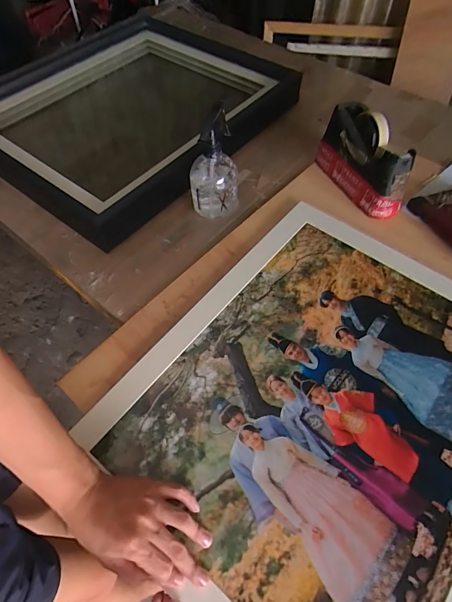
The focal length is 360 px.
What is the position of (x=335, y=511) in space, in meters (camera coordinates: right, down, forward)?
(0.125, 0.239, 0.415)

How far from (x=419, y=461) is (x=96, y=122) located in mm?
1552

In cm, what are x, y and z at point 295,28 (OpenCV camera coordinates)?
(22.5, -88.4, 118.1)

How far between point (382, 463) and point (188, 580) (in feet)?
0.834

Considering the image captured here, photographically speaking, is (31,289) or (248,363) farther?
(31,289)

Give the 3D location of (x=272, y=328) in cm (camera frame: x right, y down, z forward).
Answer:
(7.0, 4.1, 54.2)

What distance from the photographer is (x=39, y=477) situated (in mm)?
358

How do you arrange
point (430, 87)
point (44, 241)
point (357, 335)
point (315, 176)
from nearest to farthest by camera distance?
point (357, 335) → point (44, 241) → point (315, 176) → point (430, 87)

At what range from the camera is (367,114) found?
0.646 meters

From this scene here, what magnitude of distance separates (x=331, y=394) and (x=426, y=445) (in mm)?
125

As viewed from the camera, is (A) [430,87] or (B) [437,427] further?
(A) [430,87]

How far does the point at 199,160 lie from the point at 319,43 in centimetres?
91.7

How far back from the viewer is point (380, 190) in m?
0.637

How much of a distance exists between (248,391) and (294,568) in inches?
7.78

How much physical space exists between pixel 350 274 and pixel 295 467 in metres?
0.310

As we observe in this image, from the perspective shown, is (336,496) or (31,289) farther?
(31,289)

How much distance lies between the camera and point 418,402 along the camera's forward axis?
480 millimetres

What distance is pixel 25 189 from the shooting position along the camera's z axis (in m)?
0.710

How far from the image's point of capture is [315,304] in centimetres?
56.2

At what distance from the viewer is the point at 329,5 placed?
1210mm

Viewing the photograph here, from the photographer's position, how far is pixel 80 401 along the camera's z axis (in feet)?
1.601

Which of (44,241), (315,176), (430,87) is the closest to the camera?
(44,241)

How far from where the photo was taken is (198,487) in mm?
431
